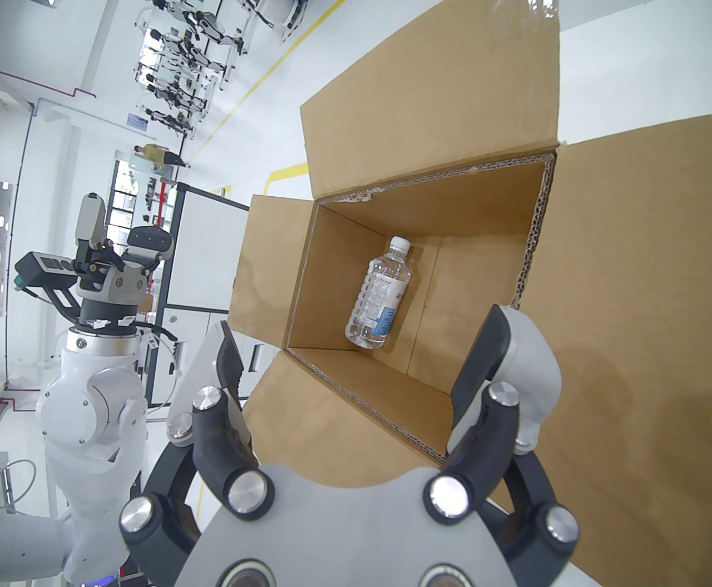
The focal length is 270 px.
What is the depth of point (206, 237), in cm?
82.5
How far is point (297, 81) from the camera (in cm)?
257.2
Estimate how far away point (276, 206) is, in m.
0.424
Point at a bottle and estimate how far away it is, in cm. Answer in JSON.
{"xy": [381, 295], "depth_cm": 41.8}
